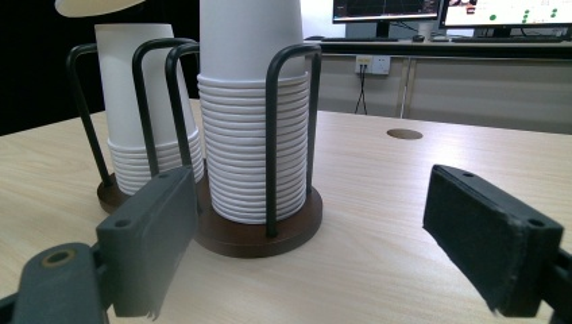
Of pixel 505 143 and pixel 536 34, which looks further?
pixel 536 34

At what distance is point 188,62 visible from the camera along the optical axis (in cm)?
110.2

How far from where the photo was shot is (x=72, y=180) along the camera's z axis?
0.972 feet

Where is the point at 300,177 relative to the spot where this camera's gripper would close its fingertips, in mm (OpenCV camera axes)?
(2, 5, 99)

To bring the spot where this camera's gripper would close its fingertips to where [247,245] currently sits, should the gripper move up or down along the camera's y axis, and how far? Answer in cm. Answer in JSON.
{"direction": "down", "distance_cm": 4.7}

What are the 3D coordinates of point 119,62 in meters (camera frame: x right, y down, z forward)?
(-0.117, -0.070, 0.205)

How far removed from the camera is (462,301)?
159 millimetres

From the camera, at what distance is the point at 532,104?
1317mm

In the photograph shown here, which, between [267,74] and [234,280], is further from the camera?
[234,280]

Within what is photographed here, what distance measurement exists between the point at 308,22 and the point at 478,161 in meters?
2.10

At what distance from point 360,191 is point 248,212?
11.8 centimetres

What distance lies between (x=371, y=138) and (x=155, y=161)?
285 mm

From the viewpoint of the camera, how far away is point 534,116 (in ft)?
4.36

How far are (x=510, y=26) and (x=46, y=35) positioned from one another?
1.92 m

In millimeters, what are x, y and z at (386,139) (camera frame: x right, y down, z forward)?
(137, -30, 399)

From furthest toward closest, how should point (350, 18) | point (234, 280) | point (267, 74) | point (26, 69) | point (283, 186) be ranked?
point (350, 18)
point (26, 69)
point (283, 186)
point (234, 280)
point (267, 74)

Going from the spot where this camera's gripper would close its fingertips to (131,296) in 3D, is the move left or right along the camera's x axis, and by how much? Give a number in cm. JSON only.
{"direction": "left", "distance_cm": 4.2}

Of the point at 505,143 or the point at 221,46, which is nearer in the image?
the point at 221,46

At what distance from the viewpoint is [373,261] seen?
0.618 ft

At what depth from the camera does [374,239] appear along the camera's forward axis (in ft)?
0.68

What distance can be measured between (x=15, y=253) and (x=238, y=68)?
199 millimetres

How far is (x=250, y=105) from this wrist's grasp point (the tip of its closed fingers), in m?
0.08

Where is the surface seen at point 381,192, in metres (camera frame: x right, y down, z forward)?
(0.087, 0.028, 0.268)

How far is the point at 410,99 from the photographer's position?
59.67 inches

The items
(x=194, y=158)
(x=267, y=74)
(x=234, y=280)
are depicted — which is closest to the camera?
(x=267, y=74)

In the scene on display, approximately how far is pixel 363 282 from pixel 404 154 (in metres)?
0.22

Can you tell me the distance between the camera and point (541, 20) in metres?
1.39
